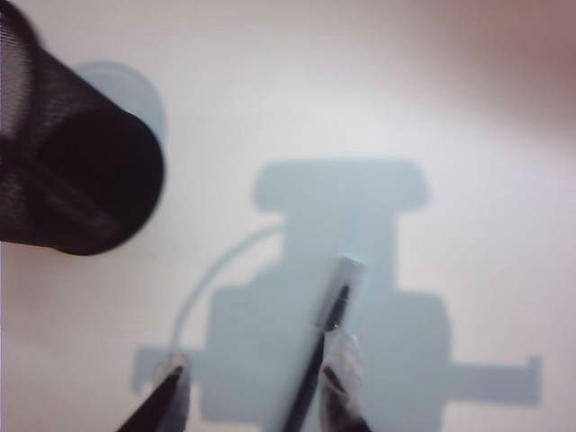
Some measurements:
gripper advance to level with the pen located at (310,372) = 6.3 cm
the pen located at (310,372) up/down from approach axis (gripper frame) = 8.1 cm down
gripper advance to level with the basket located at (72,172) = 8.2 cm
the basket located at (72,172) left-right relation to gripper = left
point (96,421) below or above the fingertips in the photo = below
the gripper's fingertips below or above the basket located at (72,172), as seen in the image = below
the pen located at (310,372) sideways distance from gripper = 1.6 cm to the right
